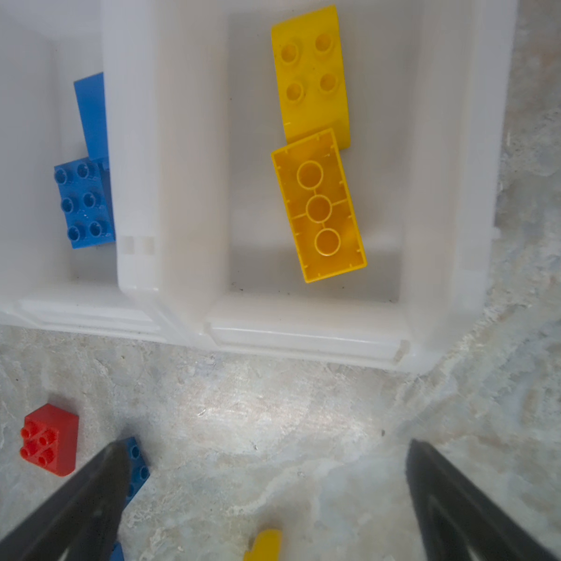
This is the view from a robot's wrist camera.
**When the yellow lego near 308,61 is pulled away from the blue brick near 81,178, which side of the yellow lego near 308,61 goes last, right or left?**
Left

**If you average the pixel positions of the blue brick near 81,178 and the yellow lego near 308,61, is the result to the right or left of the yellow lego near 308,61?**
Left

